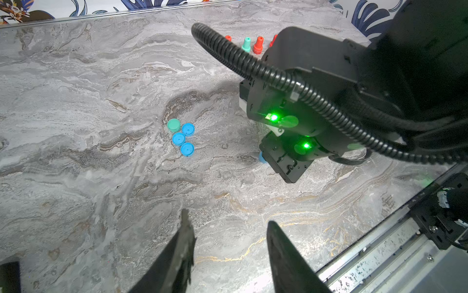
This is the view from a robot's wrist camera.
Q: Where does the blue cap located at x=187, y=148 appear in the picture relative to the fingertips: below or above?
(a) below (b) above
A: b
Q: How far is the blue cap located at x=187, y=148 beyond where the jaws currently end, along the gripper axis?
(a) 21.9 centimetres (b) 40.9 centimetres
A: a
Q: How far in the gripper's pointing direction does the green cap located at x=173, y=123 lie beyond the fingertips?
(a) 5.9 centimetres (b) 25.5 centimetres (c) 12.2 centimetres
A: b
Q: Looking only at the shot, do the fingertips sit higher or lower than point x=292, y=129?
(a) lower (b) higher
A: a
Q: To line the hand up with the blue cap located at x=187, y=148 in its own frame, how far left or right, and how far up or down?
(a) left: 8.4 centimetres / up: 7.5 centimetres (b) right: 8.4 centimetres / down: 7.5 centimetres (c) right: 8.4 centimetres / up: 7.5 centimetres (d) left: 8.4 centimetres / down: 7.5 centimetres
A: d
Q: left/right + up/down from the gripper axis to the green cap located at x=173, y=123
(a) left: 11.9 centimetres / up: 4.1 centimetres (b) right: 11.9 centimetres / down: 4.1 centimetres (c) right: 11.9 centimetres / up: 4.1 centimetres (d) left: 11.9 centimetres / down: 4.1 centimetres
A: d
